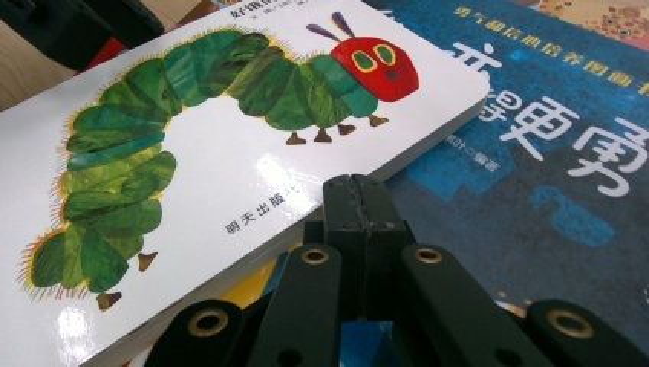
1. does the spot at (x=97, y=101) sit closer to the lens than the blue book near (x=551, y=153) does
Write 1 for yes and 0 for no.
0
